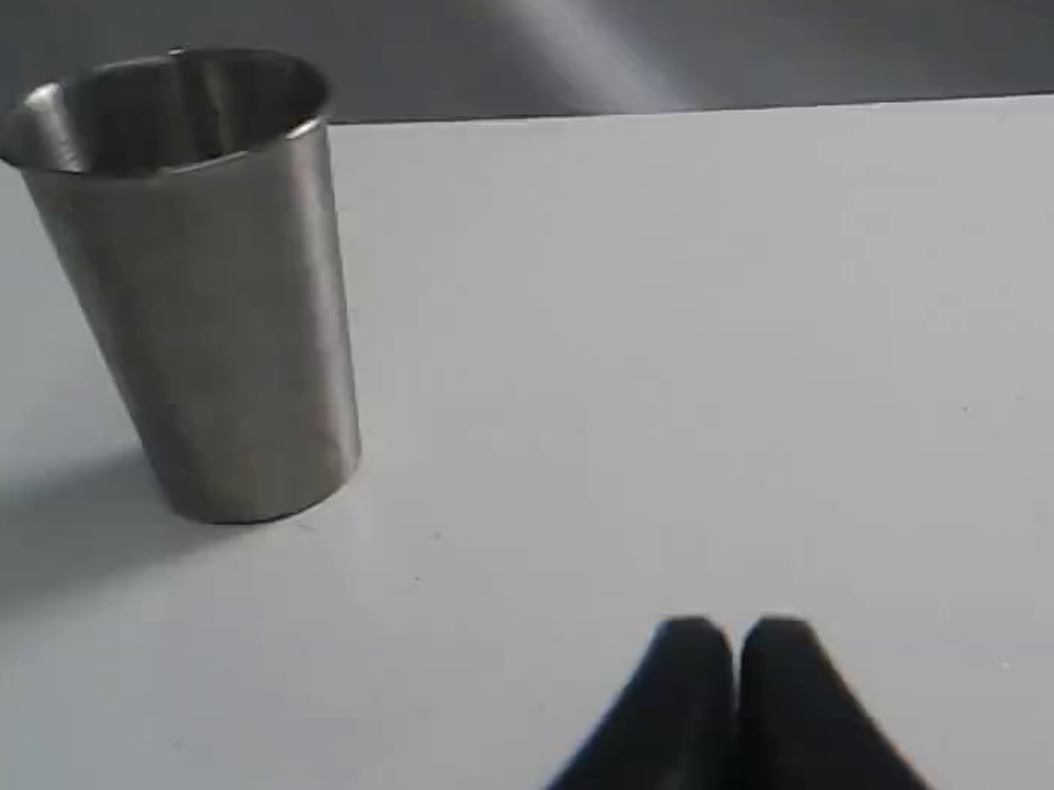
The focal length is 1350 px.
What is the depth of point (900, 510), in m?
0.421
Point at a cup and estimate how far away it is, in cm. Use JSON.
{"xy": [193, 282], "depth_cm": 35.8}
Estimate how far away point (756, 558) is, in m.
0.401
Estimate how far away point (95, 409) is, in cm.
46.2
